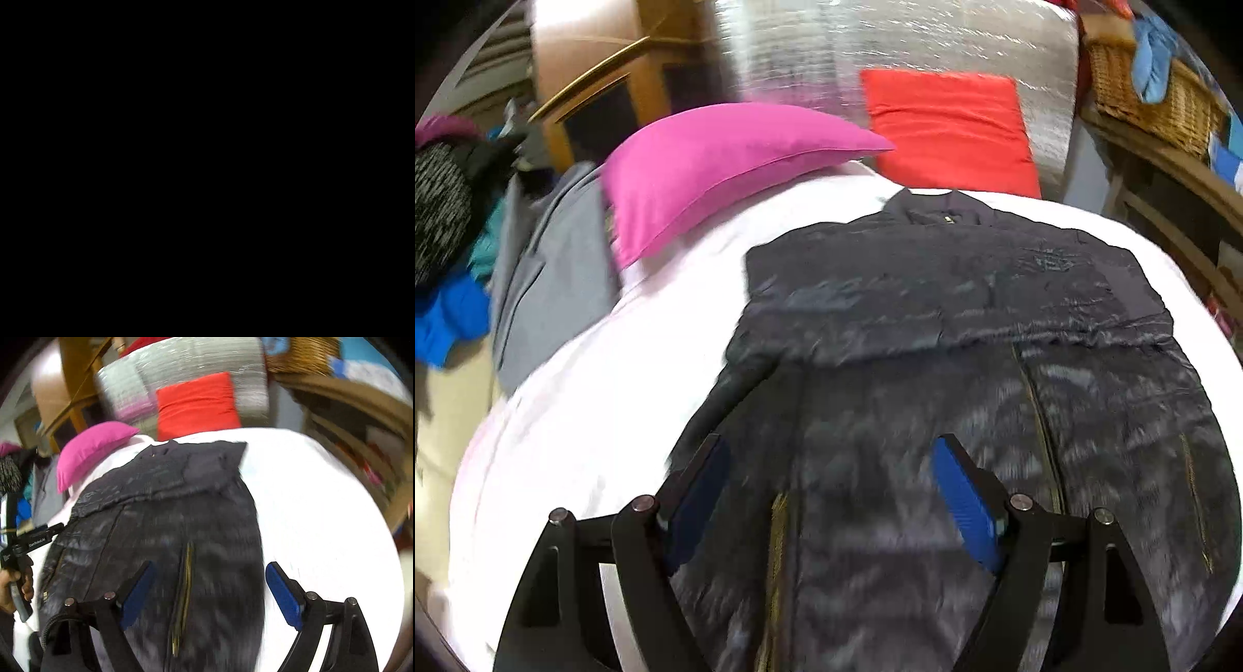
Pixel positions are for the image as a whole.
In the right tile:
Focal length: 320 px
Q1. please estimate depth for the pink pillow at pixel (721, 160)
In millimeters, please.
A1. 311

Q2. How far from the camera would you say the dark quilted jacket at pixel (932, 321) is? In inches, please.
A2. 9.1

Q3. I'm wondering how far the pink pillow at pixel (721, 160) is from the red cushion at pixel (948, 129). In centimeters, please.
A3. 52.2

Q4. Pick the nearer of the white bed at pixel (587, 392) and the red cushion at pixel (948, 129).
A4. white bed

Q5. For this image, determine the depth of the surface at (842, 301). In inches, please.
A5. 9.8

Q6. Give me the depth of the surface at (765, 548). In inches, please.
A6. 6.2

